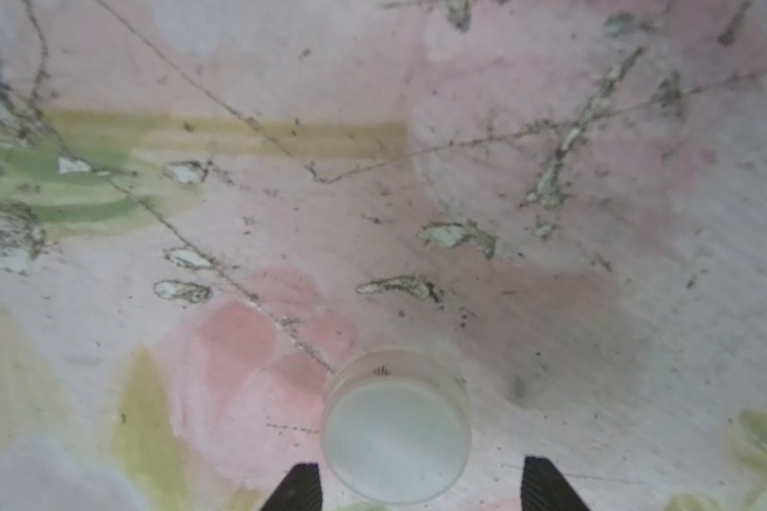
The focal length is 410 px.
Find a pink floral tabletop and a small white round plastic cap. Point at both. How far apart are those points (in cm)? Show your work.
Pink floral tabletop: at (533, 87), depth ≈ 8.4 cm
Small white round plastic cap: at (394, 428), depth ≈ 10.1 cm
Difference in the image plane ≈ 7.9 cm
Depth difference = 10.1 - 8.4 = 1.7 cm
Distance = sqrt(difference in the image plane^2 + depth difference^2) = sqrt(7.9^2 + 1.7^2) = 8.1 cm
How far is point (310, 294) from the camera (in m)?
0.104
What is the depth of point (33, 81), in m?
0.090
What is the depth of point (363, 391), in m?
0.099
